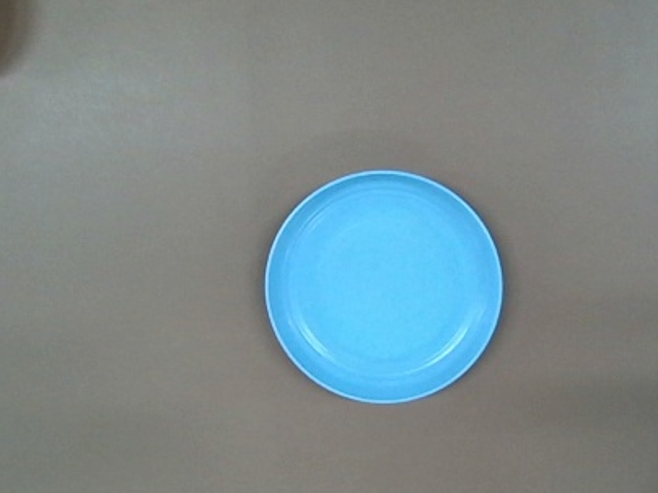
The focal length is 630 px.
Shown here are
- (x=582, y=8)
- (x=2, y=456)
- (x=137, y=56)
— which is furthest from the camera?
(x=2, y=456)

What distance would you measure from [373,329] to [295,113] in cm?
19.4

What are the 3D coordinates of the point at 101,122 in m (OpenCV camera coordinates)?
(-0.190, -0.103, 0.555)

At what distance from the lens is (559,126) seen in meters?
0.513

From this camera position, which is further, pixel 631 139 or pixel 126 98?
pixel 126 98

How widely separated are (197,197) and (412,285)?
0.198 meters

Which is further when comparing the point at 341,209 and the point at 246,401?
the point at 246,401

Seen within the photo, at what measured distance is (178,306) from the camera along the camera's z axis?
1.861 feet

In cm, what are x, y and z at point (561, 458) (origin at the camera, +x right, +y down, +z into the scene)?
(21.1, 19.2, 54.5)

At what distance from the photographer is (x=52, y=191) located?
0.567m

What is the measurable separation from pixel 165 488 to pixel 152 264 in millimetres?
215

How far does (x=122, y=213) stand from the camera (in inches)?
22.15

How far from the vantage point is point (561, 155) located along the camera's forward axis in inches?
20.31

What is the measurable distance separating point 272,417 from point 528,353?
0.778ft

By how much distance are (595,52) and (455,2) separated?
0.119 meters

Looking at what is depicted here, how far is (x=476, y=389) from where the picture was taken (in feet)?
1.793

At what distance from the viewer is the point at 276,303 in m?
0.538

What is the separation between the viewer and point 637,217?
1.686 feet

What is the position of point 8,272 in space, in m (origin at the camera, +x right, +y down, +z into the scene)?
(-0.284, 0.024, 0.580)

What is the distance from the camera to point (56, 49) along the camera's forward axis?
552 mm

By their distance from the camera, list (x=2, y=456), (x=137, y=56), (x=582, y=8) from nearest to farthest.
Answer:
(x=582, y=8) → (x=137, y=56) → (x=2, y=456)

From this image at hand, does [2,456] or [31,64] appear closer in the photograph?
[31,64]

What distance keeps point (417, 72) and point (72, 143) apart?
0.974ft
